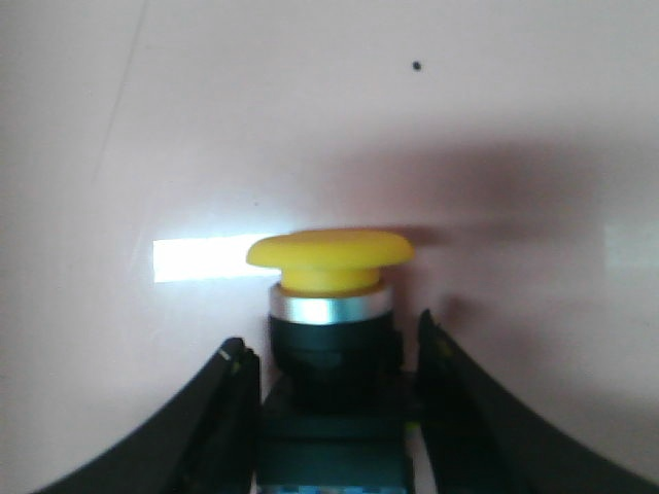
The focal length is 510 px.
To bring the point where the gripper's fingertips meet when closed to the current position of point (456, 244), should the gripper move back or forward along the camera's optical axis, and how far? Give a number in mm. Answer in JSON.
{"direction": "forward", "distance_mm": 23}

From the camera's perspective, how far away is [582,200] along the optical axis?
137 mm

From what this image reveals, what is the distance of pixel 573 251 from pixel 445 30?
0.069 metres

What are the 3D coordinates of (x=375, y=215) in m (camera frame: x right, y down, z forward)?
(0.014, -0.005, 0.141)

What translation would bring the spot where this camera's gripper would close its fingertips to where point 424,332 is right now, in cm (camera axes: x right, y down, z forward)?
(2.0, -0.9, 0.3)

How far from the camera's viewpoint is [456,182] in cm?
13.9

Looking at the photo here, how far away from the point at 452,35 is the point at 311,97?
42 millimetres

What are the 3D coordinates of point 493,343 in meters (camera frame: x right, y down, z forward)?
(0.046, 0.029, 0.139)

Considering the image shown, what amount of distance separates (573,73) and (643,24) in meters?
0.022

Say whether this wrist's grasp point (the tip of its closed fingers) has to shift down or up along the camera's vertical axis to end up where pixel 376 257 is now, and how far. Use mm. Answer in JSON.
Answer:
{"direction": "up", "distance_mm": 27}

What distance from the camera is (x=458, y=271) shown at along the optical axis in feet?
0.457

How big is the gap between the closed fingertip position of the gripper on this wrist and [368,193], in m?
0.051

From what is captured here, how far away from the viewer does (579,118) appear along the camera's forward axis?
0.450 ft

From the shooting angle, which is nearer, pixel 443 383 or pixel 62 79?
pixel 443 383

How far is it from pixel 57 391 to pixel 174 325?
40mm

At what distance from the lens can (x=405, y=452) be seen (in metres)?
0.091

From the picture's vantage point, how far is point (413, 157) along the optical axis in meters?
0.140

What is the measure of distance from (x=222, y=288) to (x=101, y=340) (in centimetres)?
3.8

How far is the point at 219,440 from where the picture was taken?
0.075m

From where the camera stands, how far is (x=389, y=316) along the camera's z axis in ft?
0.365

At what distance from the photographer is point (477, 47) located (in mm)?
139

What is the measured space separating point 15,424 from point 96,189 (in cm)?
7.3

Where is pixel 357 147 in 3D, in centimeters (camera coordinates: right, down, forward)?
(0.9, -2.4, 14.1)
